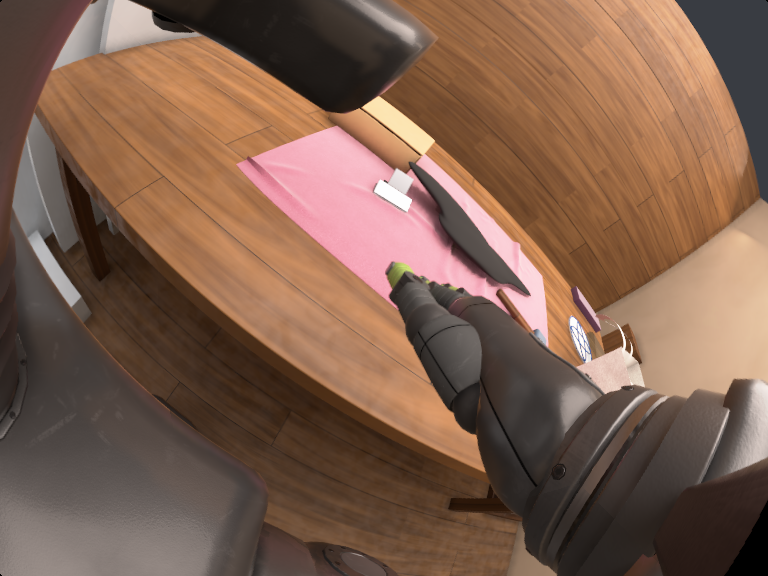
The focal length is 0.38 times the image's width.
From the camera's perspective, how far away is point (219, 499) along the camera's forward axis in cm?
8.3

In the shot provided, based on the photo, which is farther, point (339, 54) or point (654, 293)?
point (654, 293)

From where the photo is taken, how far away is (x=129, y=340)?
679 millimetres

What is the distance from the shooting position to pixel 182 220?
26.7 centimetres

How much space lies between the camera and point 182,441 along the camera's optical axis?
0.092 metres

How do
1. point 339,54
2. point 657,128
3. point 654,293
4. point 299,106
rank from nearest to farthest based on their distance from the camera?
point 339,54 → point 299,106 → point 657,128 → point 654,293

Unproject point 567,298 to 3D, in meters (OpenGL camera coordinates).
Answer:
(0.697, -0.040, -0.943)

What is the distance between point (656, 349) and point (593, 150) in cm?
120.7

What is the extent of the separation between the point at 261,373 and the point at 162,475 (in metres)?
0.946

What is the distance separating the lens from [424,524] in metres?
0.930

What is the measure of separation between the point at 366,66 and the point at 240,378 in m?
1.014

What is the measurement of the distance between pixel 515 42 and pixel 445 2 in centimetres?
39.7

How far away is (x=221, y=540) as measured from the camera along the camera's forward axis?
68 millimetres

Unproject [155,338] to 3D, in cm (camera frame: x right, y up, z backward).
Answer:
(-76.5, -16.9, -74.4)

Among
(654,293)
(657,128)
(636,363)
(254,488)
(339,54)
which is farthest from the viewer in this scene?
(654,293)

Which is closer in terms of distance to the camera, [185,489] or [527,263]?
[185,489]

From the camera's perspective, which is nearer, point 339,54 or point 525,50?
point 339,54

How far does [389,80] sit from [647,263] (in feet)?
7.177

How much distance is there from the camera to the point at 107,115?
0.237 meters

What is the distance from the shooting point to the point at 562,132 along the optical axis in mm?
1145

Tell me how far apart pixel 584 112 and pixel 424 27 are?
1.617m

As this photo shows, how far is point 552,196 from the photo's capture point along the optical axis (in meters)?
1.393

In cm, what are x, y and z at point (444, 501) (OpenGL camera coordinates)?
(27.5, -96.9, -104.0)
